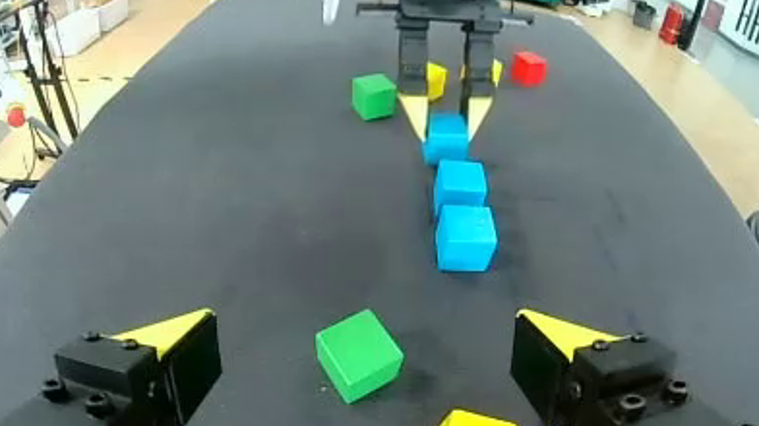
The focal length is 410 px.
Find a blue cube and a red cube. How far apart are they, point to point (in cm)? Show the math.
Blue cube: at (465, 227), depth ~ 23.6 cm
Red cube: at (529, 70), depth ~ 44.6 cm
Gap across the image ~ 19.7 cm
Depth gap = 44.6 - 23.6 = 21.0 cm
Total distance = sqrt(gap across the image**2 + depth gap**2) = sqrt(19.7**2 + 21.0**2) = 28.8 cm
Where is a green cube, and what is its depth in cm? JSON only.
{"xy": [357, 351], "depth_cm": 17.0}
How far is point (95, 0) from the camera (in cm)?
250.0
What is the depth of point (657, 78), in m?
2.60
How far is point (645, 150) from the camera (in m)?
0.38
